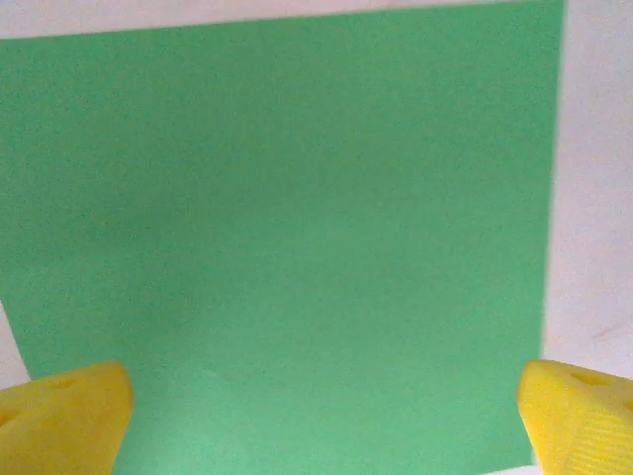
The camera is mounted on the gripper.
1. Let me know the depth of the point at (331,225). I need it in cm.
13.7cm
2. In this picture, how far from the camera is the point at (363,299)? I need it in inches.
5.8in
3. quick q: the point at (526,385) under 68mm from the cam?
no
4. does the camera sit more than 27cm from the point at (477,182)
no
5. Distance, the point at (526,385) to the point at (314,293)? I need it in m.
0.074m
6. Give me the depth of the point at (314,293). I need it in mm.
143mm
